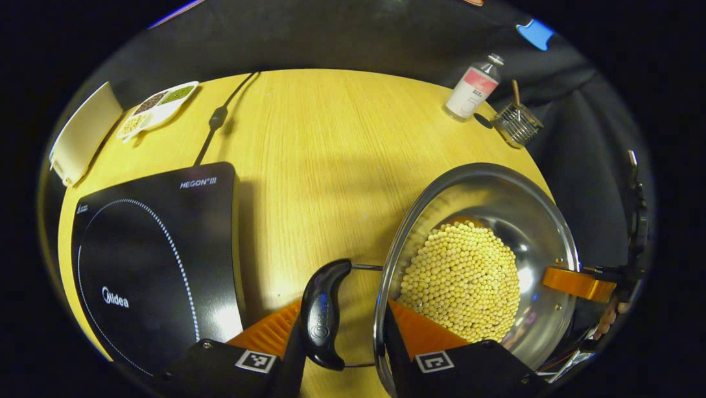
Query: Estimate how far from the lens the point at 474,87 is.
A: 0.402 m B: 0.620 m C: 0.261 m D: 0.956 m
Result: C
Query: What's the length of the vector from the point at 474,87 to the point at 273,117?
A: 0.695 m B: 0.327 m C: 1.478 m D: 3.143 m
Result: B
Query: Depth of the point at 273,117 from the viewer?
A: 0.176 m B: 0.350 m C: 0.249 m D: 0.494 m
Result: C
Query: closer to camera: the point at 263,304 or the point at 236,152?
A: the point at 236,152 B: the point at 263,304
Result: B
Query: Could you estimate how far the point at 241,191 is from the camera?
A: 0.188 m B: 0.125 m
Result: A
